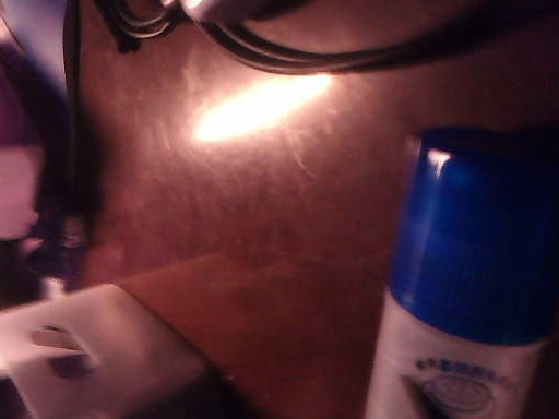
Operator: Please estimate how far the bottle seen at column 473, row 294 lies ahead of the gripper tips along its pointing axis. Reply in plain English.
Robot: Depth-wise, along the approach, the bottle seen at column 473, row 294 lies in front of the fingers by 1.9 centimeters.
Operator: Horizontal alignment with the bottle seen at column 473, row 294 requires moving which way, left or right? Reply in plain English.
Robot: With respect to the fingers, the bottle seen at column 473, row 294 is located on the right.
